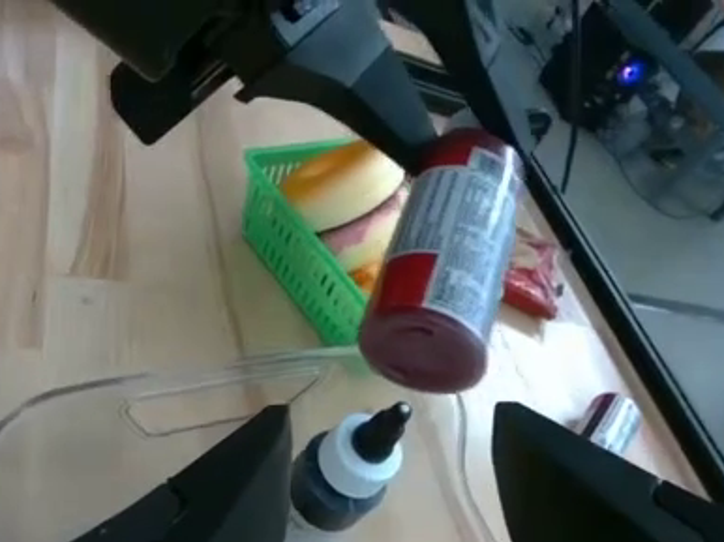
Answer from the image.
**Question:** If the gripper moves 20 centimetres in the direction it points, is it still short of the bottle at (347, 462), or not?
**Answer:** Nope

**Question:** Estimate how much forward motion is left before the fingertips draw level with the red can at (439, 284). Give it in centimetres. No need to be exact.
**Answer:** Approximately 5 centimetres

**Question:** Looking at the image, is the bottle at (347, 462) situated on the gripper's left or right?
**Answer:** Left

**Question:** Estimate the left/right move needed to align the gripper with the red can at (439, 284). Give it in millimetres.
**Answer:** Right: 12 millimetres

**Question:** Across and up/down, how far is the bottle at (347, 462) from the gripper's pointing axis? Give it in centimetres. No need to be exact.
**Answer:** Left: 1 centimetre, down: 6 centimetres

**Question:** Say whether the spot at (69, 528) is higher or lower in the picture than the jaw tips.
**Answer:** Lower

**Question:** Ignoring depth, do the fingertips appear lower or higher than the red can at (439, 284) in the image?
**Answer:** Lower

